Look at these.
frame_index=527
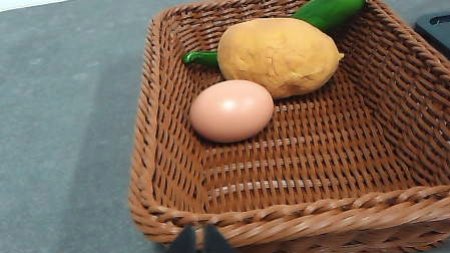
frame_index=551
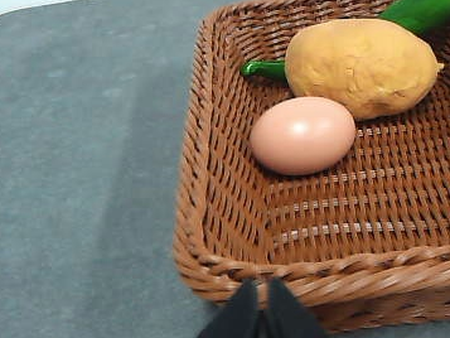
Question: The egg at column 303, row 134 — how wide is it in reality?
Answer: about 2.3 inches

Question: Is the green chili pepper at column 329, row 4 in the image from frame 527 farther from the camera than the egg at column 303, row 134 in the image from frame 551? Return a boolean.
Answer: true

